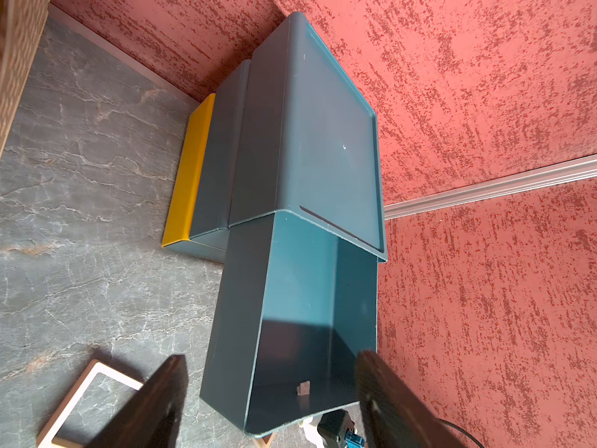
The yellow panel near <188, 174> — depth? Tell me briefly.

That's 310 millimeters.

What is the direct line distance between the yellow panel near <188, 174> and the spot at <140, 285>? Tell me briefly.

approx 143 millimeters

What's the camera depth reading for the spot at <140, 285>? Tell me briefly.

Depth: 291 millimeters.

